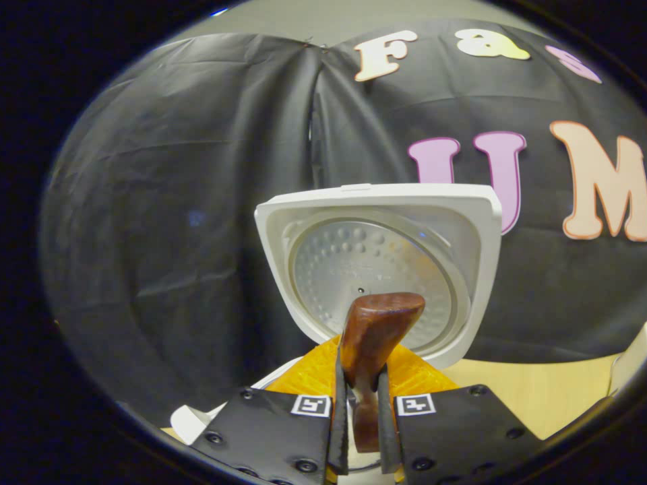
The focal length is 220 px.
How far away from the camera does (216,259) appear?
430 mm

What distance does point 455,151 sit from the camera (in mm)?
391

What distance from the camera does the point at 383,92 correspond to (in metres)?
0.470

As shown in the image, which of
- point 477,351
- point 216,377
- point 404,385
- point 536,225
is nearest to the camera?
point 404,385

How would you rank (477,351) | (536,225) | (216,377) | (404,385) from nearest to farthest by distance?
1. (404,385)
2. (536,225)
3. (216,377)
4. (477,351)

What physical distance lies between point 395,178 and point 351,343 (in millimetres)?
527

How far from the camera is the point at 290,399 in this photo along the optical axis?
63mm

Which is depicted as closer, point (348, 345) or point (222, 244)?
point (348, 345)

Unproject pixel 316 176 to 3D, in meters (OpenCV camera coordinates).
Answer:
(-0.025, -0.211, 0.584)

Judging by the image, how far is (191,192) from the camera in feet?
1.238

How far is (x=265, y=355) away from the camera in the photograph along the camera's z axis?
1.656ft

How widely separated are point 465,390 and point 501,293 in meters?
0.495

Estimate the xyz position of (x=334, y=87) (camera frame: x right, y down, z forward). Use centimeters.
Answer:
(0.3, -58.6, 53.9)

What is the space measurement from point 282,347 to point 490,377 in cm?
54.6

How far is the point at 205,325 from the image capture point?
397 millimetres

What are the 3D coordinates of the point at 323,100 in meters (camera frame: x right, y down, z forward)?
(-0.027, -0.501, 0.534)

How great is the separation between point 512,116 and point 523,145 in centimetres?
8.6

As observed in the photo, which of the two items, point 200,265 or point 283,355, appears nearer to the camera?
point 200,265

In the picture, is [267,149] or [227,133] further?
[267,149]

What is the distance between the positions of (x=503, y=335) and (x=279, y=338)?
62.6 cm

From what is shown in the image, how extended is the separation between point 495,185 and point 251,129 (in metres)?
0.602

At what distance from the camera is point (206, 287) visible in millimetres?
409

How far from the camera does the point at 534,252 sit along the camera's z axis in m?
0.303
